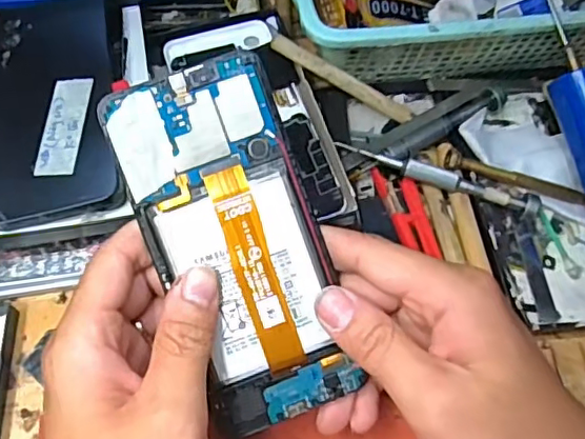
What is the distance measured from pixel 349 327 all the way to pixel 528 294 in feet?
0.489

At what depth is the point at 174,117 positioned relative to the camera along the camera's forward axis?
0.254 m

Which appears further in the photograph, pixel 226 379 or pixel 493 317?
pixel 226 379

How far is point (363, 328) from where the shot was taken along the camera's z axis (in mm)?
258

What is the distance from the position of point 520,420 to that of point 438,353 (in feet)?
0.123

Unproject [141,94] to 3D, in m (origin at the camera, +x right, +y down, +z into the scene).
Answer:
(-0.064, -0.053, 0.250)

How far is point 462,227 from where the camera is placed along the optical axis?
14.44 inches

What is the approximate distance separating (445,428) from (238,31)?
29.4 centimetres

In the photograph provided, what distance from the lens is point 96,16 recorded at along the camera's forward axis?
384 mm

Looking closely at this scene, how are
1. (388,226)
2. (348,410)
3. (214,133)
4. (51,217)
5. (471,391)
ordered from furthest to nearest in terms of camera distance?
(388,226) → (51,217) → (348,410) → (214,133) → (471,391)

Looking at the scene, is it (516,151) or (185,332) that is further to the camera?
(516,151)

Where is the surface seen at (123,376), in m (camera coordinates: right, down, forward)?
(-0.066, 0.061, 0.239)

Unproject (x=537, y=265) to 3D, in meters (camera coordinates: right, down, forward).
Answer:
(0.143, 0.027, 0.366)

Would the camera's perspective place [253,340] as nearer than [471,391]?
No

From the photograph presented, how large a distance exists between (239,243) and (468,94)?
0.217 m

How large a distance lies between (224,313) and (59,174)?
14.0cm

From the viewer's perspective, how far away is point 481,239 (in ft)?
1.182

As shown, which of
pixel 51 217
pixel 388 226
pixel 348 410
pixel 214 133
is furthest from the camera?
pixel 388 226

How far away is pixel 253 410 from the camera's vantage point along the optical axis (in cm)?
27.5

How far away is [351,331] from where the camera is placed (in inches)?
10.25

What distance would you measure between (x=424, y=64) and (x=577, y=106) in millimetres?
100

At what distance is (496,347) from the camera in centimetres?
23.9

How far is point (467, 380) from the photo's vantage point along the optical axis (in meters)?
0.236
